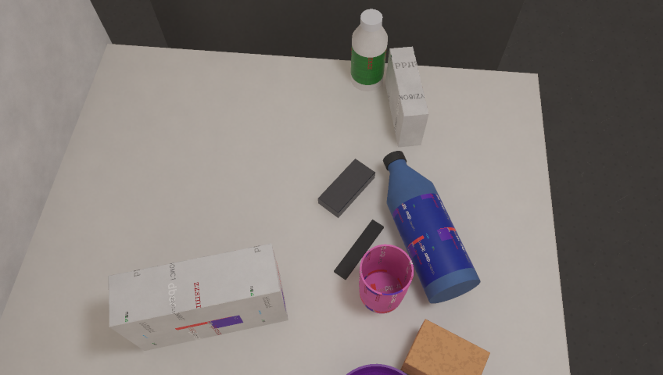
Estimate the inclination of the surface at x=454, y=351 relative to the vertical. around 90°
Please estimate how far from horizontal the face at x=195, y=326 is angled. around 90°
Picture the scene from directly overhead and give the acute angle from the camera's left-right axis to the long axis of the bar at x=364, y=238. around 54°
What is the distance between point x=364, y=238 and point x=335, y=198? around 6.8 cm
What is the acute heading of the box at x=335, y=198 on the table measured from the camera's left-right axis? around 50°
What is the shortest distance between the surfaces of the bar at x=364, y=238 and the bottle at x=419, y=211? around 1.8 cm
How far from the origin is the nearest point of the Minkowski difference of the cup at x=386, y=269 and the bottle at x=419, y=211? around 1.6 cm
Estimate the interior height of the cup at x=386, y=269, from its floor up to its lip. around 8.3 cm
